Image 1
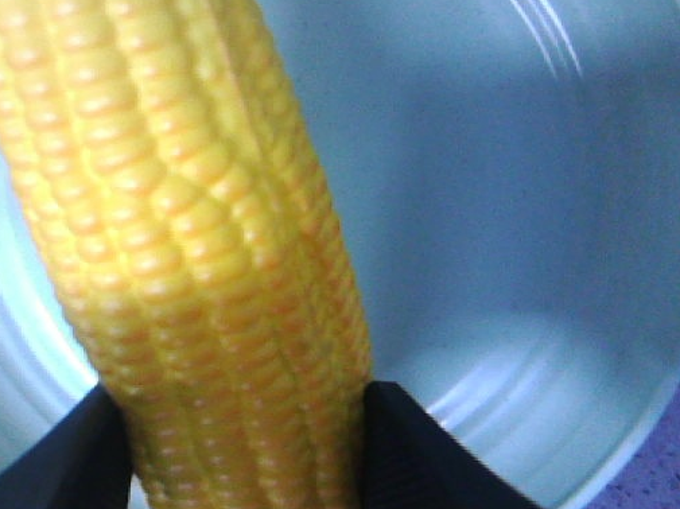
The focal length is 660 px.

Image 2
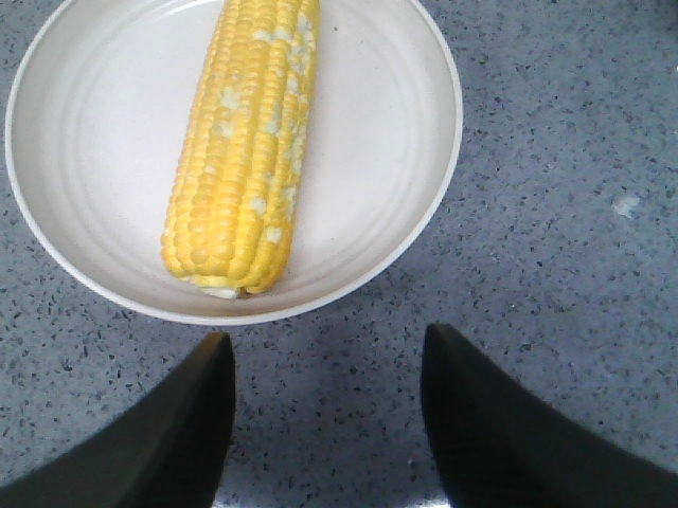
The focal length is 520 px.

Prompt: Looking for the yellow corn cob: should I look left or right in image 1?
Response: left

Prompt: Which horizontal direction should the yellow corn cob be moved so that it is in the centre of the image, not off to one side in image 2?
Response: right

